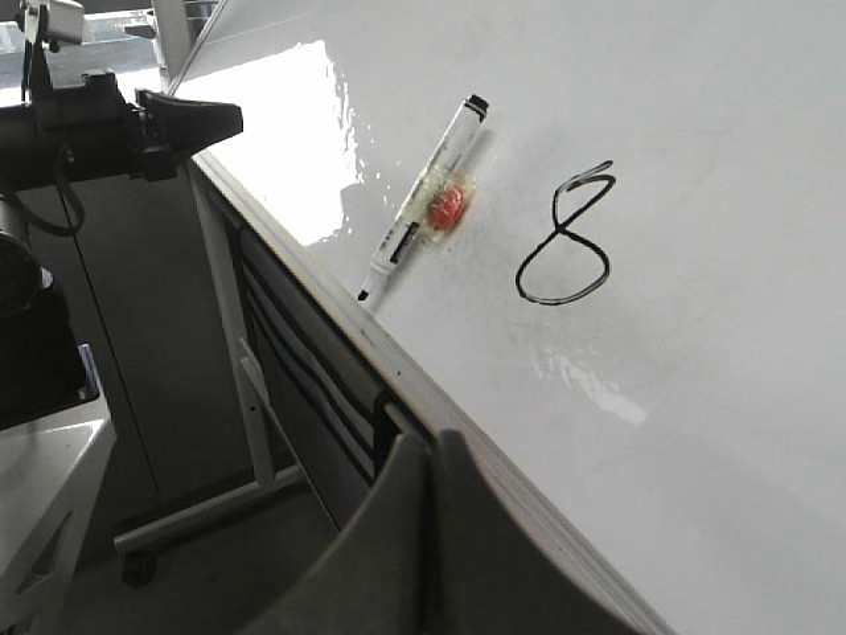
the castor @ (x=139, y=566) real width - 0.07 m
